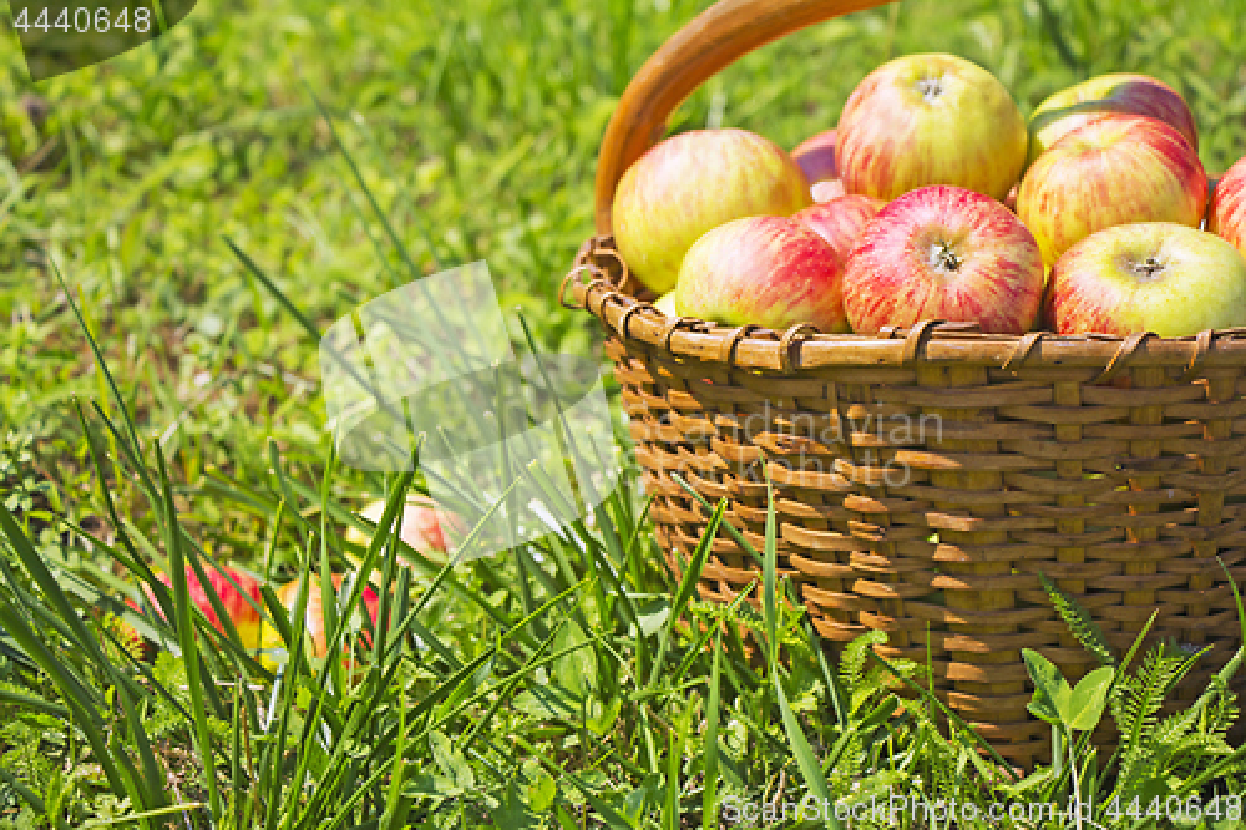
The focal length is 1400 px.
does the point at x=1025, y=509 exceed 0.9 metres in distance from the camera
Nope.
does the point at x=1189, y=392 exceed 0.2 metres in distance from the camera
Yep.
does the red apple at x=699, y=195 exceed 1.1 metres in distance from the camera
Nope.
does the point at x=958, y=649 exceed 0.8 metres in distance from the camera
Nope.
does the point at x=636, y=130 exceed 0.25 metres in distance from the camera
Yep.
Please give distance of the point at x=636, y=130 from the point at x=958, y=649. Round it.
Looks like 23 centimetres.
